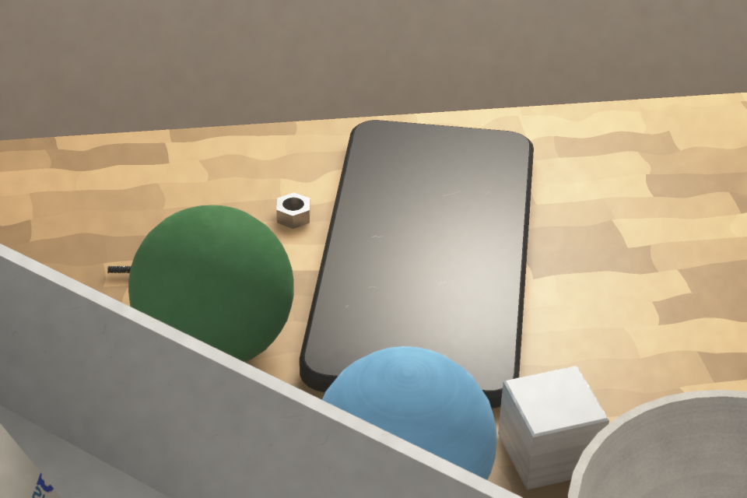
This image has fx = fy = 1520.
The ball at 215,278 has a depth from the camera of 0.495 metres.
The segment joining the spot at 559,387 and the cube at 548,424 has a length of 0.017 metres.
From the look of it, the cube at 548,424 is 0.479 metres from the camera.
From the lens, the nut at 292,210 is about 0.603 metres away.
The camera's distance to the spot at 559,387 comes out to 0.492 metres.
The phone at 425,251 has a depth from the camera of 0.572 metres.
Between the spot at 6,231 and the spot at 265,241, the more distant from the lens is the spot at 6,231.
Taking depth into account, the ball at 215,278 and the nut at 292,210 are 0.112 metres apart.
